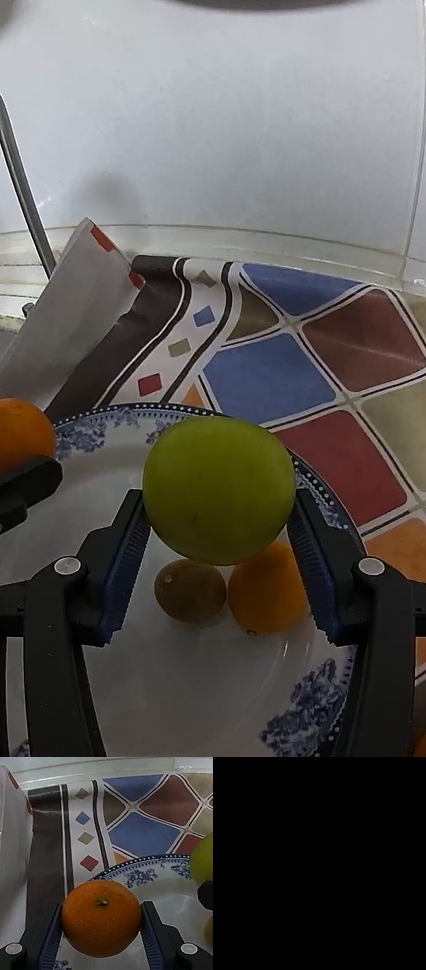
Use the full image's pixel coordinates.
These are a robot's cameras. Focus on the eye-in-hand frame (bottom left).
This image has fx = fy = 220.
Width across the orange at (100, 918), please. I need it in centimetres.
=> About 3.8 centimetres, judging by the image.
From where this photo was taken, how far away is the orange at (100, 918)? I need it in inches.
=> 3.7 inches or so.
